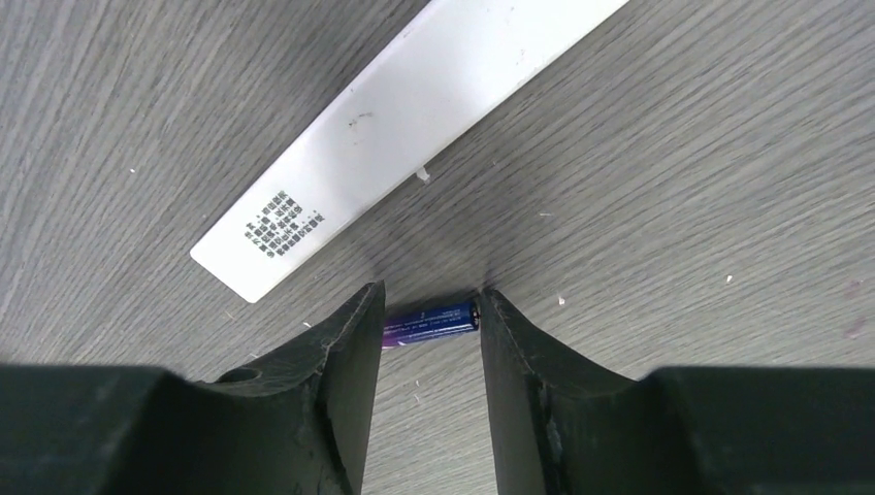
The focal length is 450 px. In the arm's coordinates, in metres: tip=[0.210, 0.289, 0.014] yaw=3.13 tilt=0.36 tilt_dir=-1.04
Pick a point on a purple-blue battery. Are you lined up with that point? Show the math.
Purple-blue battery: pixel (451, 320)
Going straight down, the gripper lands at: (433, 292)
Offset right in the image ≈ 0.007 m
Offset up in the image ≈ -0.007 m
Image right, in the arm's axes = (cos(yaw), sin(yaw)) = (cos(3.13), sin(3.13)) = (-1.000, 0.012)
Image up, in the arm's axes = (-sin(yaw), cos(yaw)) = (-0.012, -1.000)
Move = offset right * image right + offset up * image up = 0.007 * (-1.000, 0.012) + (-0.007) * (-0.012, -1.000) = (-0.007, 0.007) m
Goal = tip + move = (0.210, 0.289) + (-0.007, 0.007) = (0.203, 0.296) m
Length of the move = sqrt((-0.007)^2 + 0.007^2) = 0.010 m
Lined up (within 0.02 m)? 0.010 < 0.02, so yes
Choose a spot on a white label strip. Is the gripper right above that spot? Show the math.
White label strip: pixel (475, 46)
Going straight down, the gripper lands at: (433, 292)
Offset right in the image ≈ 0.012 m
Offset up in the image ≈ 0.079 m
Image right, in the arm's axes = (cos(yaw), sin(yaw)) = (cos(3.13), sin(3.13)) = (-1.000, 0.012)
Image up, in the arm's axes = (-sin(yaw), cos(yaw)) = (-0.012, -1.000)
Move = offset right * image right + offset up * image up = 0.012 * (-1.000, 0.012) + 0.079 * (-0.012, -1.000) = (-0.013, -0.079) m
Goal = tip + move = (0.210, 0.289) + (-0.013, -0.079) = (0.197, 0.210) m
Length of the move = sqrt((-0.013)^2 + (-0.079)^2) = 0.080 m
Lined up (within 0.02 m)? 0.080 >= 0.02, so no
